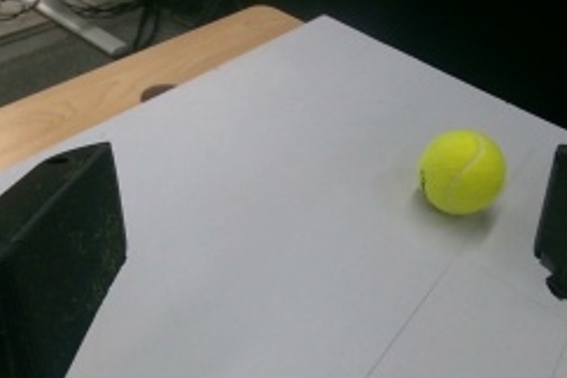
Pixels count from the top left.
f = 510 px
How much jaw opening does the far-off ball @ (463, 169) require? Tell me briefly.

The estimated width of the far-off ball @ (463, 169) is 63 millimetres.

